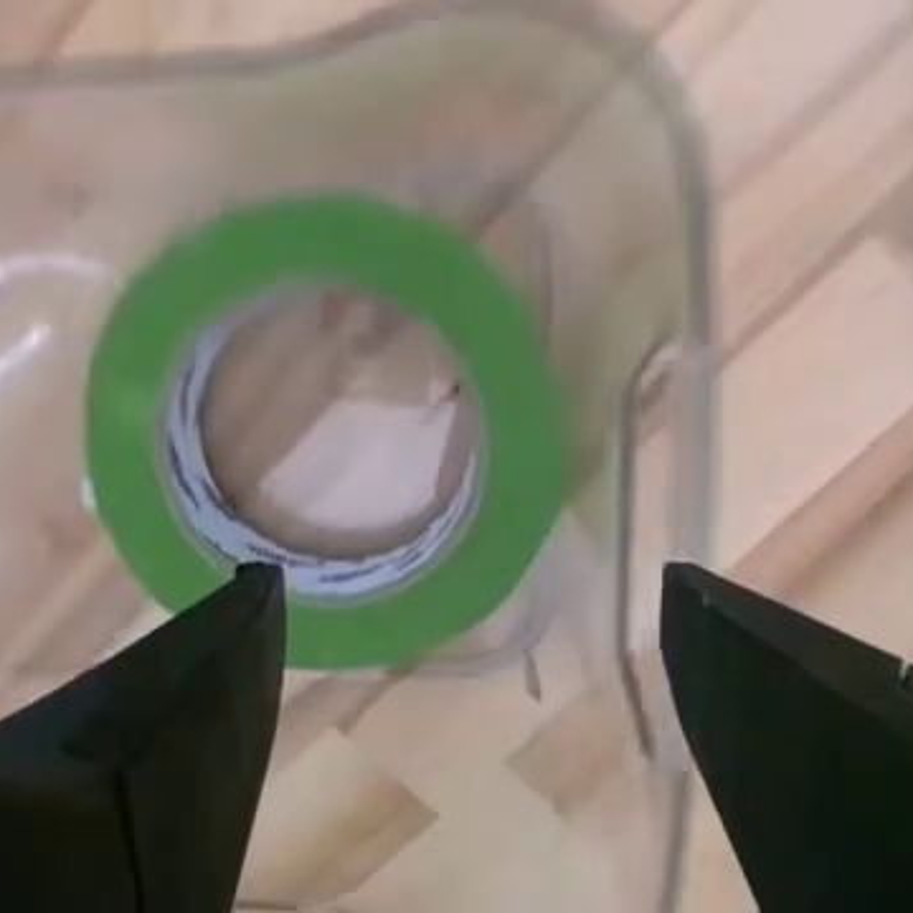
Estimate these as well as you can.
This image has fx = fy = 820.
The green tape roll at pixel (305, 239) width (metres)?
0.12 m

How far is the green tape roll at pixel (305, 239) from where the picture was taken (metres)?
0.19 m

